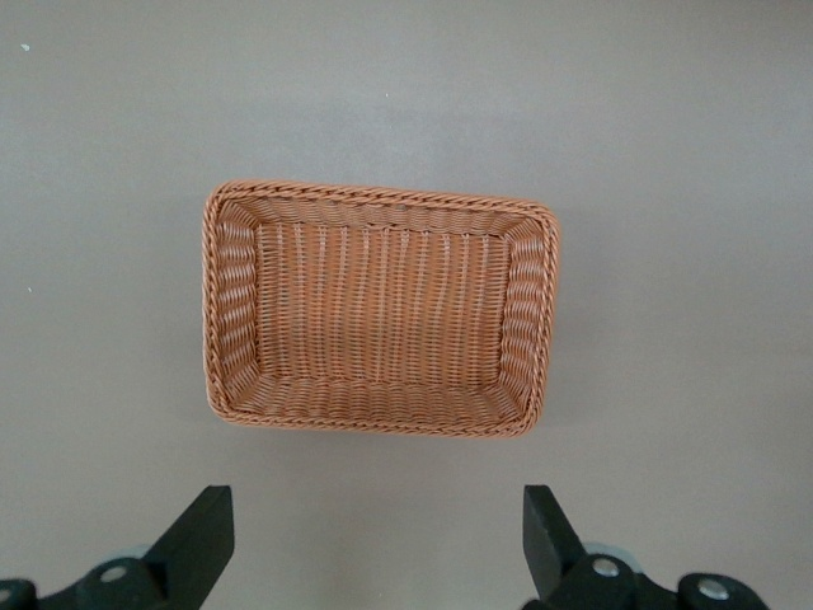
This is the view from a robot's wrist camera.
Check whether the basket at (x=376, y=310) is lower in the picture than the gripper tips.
No.
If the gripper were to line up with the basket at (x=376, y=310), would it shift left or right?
I'm going with left.
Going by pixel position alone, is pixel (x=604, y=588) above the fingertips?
No.
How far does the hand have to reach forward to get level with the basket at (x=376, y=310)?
Approx. 38.1 centimeters.
